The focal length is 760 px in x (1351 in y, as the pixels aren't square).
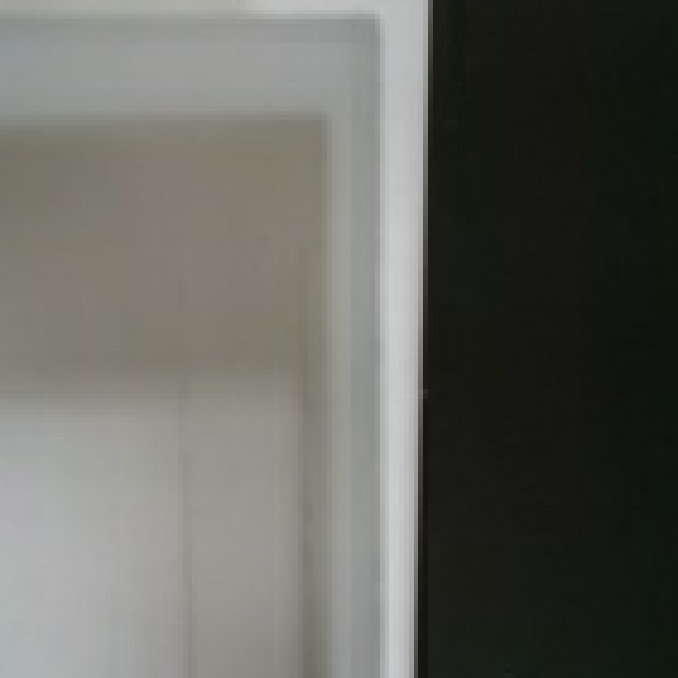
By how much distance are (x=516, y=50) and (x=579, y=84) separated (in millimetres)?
16

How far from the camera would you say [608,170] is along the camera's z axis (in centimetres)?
18.9

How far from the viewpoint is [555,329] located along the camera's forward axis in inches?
7.45

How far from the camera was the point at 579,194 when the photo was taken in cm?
18.8

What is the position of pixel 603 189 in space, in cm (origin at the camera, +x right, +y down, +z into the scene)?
(6.3, -2.0, 18.9)

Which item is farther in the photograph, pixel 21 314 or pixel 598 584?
pixel 598 584

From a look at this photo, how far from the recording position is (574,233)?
0.619 ft

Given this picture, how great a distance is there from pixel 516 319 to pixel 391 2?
6.0cm

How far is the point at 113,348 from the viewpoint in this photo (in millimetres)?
131

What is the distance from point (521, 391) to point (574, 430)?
15 millimetres

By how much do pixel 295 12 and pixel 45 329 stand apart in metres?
0.058

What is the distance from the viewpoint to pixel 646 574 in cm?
19.7

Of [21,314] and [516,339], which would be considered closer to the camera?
[21,314]

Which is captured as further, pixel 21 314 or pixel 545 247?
pixel 545 247

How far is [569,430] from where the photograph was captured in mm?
191

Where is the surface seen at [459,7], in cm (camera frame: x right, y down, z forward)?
(2.8, -4.3, 18.0)

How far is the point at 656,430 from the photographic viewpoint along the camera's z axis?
0.195 metres

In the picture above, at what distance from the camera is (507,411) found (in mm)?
188

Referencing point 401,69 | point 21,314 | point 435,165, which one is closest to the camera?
point 21,314

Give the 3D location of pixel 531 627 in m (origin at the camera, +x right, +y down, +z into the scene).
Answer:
(0.048, 0.041, 0.193)

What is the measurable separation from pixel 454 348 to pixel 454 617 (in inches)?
1.48

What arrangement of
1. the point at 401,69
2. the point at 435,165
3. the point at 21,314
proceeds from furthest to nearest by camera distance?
the point at 435,165 > the point at 401,69 > the point at 21,314

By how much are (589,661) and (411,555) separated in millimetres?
49
